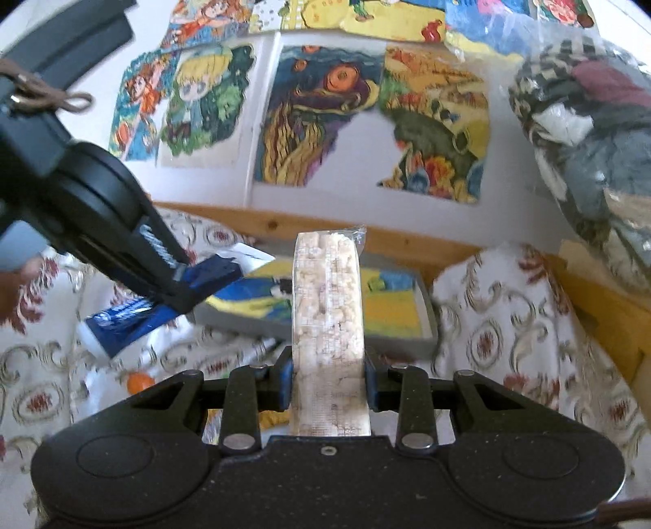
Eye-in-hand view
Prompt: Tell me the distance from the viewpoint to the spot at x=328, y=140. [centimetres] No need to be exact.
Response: It's 64 centimetres away.

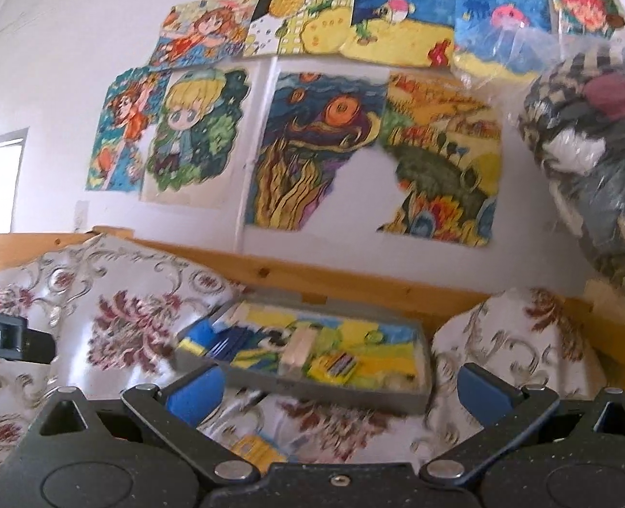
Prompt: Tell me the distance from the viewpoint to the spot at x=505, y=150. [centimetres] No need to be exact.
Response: It's 68 centimetres away.

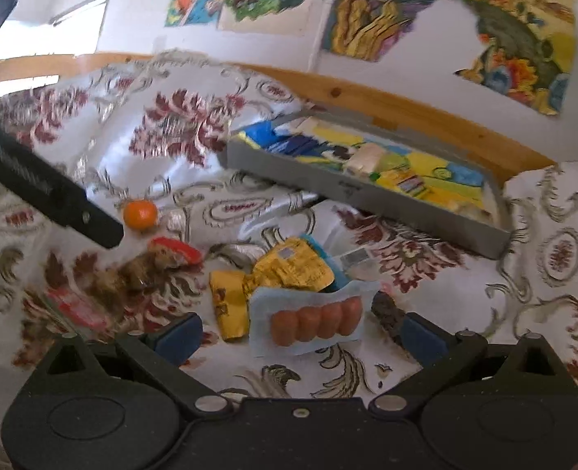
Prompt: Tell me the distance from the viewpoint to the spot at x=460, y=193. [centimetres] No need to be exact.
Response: It's 41 centimetres away.

